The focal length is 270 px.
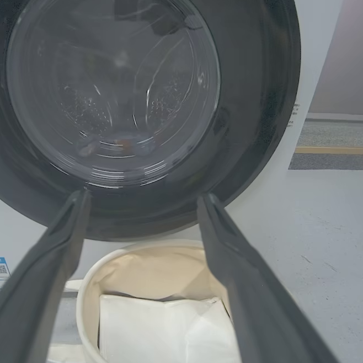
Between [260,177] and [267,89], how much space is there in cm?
16.9

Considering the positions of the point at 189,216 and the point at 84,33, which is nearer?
the point at 84,33

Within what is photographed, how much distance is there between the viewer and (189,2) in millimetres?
326

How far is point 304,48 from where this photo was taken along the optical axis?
0.371m

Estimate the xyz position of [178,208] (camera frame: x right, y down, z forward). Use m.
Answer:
(-0.006, 0.045, 0.451)

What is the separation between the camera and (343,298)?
0.710 metres

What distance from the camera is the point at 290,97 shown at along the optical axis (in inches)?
14.46

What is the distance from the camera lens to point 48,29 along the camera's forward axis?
33.0 centimetres

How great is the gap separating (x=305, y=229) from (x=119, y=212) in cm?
69.8

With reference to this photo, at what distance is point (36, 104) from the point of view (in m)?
0.380

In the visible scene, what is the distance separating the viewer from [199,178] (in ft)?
1.441

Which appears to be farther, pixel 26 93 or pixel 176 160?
pixel 176 160

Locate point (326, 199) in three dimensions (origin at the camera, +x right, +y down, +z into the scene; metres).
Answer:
(0.543, 0.067, 1.075)

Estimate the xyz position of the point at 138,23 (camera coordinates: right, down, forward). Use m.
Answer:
(-0.057, -0.210, 0.345)

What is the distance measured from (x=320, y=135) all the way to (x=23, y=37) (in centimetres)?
125.1

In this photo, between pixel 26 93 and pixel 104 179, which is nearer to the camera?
pixel 26 93

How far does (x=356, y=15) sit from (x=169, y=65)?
3.930 feet

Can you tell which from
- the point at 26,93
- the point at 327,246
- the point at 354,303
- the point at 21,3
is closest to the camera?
the point at 21,3

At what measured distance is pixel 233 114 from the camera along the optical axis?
15.15 inches

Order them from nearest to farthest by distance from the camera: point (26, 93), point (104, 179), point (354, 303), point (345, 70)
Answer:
point (26, 93), point (104, 179), point (354, 303), point (345, 70)

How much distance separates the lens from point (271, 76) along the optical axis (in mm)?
350

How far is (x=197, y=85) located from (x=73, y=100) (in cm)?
19.4

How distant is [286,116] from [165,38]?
198 millimetres
